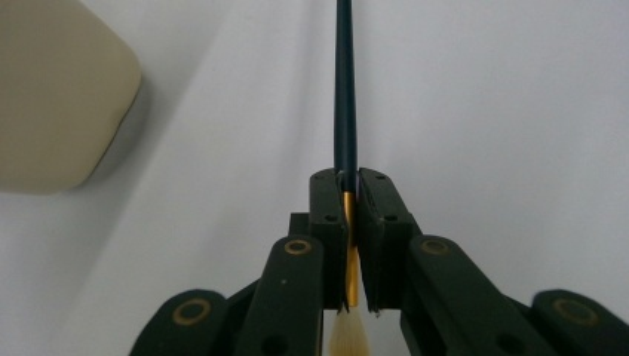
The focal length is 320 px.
From this vantage point, how far off is the paintbrush located at (344, 111)? Tell me briefly.
Answer:
That's 9.8 centimeters.
Determine the distance from point (548, 70) to the paintbrush located at (344, 111). Tell me briefly.
Answer:
It's about 10.7 centimeters.
Can you tell if point (554, 152) is more than 24 centimeters away from the camera? Yes or no?
Answer:
No
Distance of point (548, 70) from the lens? Tell me briefly.
Answer:
It's roughly 14.2 centimeters from the lens.
what is distance between point (362, 17) and point (485, 198)
Tell me briefly.
Answer:
That's roughly 10.2 centimeters.
Give the 3D distance separating point (554, 152) and point (239, 21). Tell me briefly.
Answer:
It's about 15.8 centimeters.
what depth is point (239, 21) at
Tell me briefly.
Answer:
The camera is 16.3 centimeters from point (239, 21).
